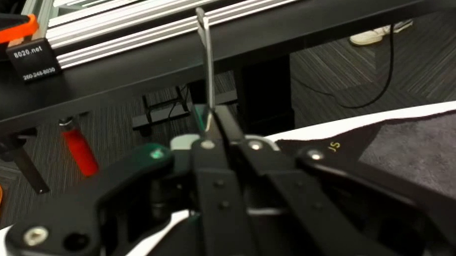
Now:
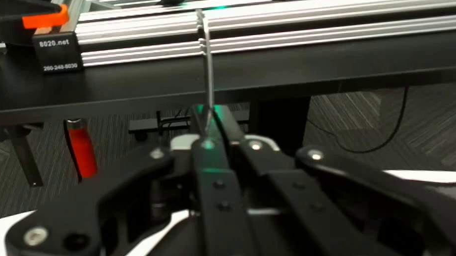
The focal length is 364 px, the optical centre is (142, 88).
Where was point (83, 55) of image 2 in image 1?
[58, 58]
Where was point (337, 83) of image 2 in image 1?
[302, 40]
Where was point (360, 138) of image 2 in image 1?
[360, 94]
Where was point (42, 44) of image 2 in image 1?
[16, 55]
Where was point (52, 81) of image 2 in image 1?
[35, 89]
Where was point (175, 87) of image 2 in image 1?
[150, 72]
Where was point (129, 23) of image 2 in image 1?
[96, 19]
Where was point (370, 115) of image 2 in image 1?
[366, 69]
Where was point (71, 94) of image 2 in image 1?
[53, 97]
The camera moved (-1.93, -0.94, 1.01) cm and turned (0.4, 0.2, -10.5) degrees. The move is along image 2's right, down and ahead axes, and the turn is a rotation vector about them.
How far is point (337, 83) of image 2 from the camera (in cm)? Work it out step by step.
In image 1: (302, 40)
Lens distortion: small
With the camera's turn undone = (302, 40) rotated by (-0.4, -0.2, 10.5) degrees = (306, 72)
Disparity in x = 306 - 337 = -31 px
Pixels from centre = 306 - 142 = 164 px
Depth = (focal length * move right - pixels from centre * move ahead) / disparity = (364 * (-1.93) - 164 * 1.01) / (-31) = (-702.52 - 165.64) / (-31) = -868.16 / (-31) = 28.0 cm
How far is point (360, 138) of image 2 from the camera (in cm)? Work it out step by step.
In image 1: (360, 94)
Lens distortion: small
With the camera's turn undone = (360, 94) rotated by (-0.4, -0.2, 10.5) degrees = (353, 136)
Disparity in x = 353 - 360 = -7 px, too small to triangulate
Depth by eye ≈ 136.4 cm
